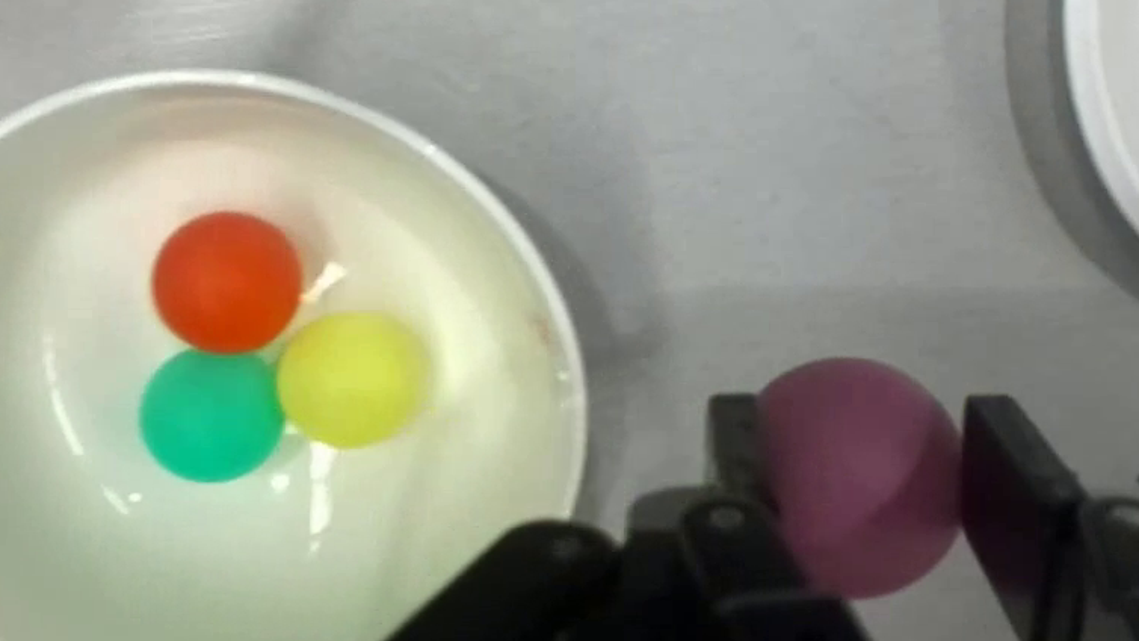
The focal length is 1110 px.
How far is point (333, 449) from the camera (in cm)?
34.6
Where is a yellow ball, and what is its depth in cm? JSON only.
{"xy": [355, 378], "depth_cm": 31.7}
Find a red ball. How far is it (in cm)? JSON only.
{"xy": [227, 281], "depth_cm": 30.7}
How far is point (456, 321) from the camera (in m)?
0.333
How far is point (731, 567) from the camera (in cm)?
11.7
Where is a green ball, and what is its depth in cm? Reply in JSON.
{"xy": [209, 413], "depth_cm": 31.2}
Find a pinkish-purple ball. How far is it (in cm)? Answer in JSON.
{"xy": [861, 483], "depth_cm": 17.7}
